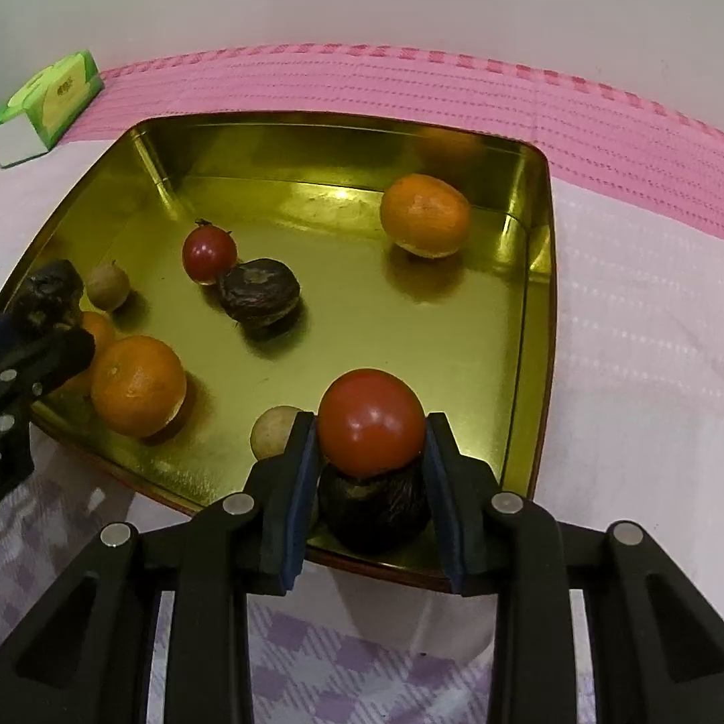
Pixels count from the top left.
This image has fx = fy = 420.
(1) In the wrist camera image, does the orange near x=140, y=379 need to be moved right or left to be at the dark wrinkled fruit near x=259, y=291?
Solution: right
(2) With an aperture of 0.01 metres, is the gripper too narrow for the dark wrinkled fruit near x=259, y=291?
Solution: yes
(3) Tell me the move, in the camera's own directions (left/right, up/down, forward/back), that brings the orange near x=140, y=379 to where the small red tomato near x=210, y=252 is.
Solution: right: 0.014 metres, up: 0.054 metres, forward: 0.041 metres
